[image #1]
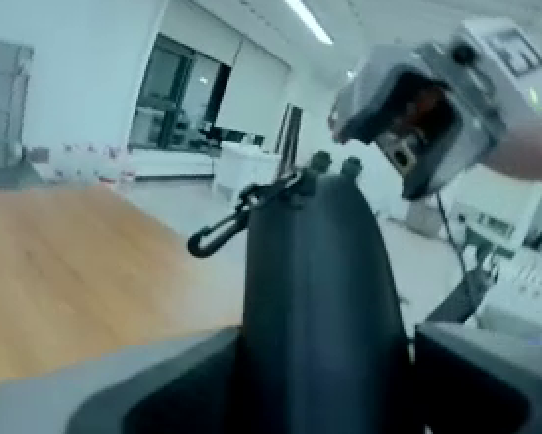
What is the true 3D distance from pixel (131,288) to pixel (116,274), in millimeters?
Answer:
46
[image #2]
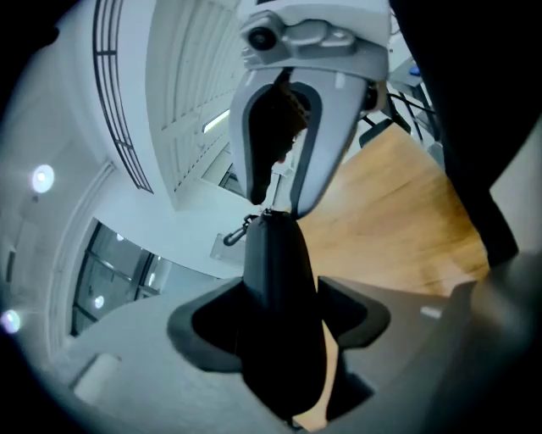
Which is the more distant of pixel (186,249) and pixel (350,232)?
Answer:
pixel (186,249)
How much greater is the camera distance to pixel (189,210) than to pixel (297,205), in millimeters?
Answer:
2623
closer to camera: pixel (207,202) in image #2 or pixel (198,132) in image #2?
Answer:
pixel (198,132) in image #2
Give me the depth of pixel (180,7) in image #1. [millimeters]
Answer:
3093
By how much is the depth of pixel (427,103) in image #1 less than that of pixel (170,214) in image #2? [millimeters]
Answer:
2262
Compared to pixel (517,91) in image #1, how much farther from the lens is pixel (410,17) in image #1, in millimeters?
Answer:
2002
